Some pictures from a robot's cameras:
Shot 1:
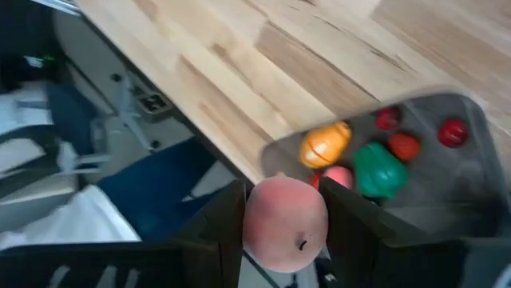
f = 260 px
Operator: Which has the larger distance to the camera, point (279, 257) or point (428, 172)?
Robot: Point (428, 172)
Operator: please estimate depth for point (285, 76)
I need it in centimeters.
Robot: Approx. 33 centimetres
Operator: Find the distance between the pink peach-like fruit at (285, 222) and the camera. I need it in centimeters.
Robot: Approx. 8 centimetres
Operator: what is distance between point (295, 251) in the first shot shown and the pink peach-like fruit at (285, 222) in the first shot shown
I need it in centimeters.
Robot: Approx. 1 centimetre
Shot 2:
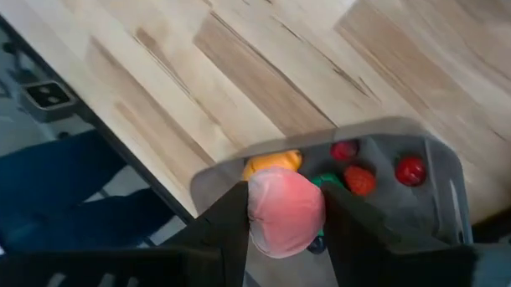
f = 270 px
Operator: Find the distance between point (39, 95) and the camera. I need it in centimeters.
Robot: Approx. 35 centimetres
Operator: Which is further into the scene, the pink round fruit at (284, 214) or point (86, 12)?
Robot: Point (86, 12)
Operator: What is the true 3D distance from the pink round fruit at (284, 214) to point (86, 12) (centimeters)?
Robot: Approx. 36 centimetres
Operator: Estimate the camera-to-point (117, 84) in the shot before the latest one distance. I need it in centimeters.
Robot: Approx. 209 centimetres
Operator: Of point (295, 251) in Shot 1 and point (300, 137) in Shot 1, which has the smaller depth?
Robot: Point (295, 251) in Shot 1
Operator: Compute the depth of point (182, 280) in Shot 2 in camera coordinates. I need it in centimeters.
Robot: Approx. 4 centimetres
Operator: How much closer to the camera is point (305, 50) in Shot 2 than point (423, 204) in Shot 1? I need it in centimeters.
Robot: 5 centimetres
